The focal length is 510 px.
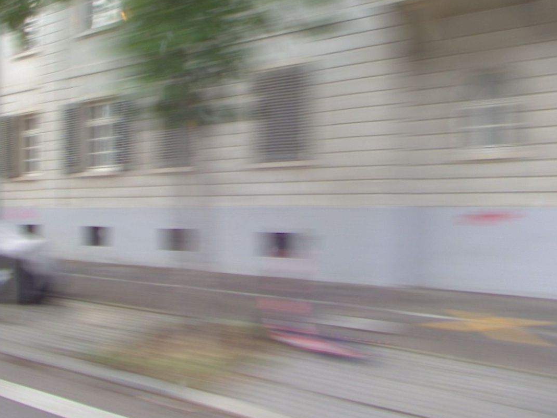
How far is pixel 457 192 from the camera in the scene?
27.3 ft

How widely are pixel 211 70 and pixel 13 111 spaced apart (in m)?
11.2

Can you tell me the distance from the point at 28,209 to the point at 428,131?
35.7ft

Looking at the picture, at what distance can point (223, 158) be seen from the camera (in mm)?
10305

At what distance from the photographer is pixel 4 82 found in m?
14.4

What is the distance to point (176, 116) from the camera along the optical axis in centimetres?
533

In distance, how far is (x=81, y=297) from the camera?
7.92 m

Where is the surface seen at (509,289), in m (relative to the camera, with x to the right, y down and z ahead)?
(3.49, 1.17, 7.92)

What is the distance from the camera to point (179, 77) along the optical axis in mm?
5024

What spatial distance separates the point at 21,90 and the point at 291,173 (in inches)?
356

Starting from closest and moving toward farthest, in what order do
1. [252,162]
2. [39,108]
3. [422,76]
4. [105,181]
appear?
[422,76], [252,162], [105,181], [39,108]

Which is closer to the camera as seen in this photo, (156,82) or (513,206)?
(156,82)

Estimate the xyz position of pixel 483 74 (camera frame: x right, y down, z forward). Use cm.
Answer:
(327, -207, 832)

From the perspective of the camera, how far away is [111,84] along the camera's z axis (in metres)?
11.9

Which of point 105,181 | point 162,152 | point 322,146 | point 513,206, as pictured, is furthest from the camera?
point 105,181

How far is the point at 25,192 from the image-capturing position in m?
14.0

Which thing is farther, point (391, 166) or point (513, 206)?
point (391, 166)

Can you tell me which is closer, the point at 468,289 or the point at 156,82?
the point at 156,82

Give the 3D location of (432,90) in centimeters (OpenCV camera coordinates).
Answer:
(252, -186, 848)

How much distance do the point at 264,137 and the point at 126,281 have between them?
3680 mm

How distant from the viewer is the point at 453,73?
8316mm

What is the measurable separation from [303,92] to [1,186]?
10003 millimetres

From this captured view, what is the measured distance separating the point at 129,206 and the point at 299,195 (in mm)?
4371
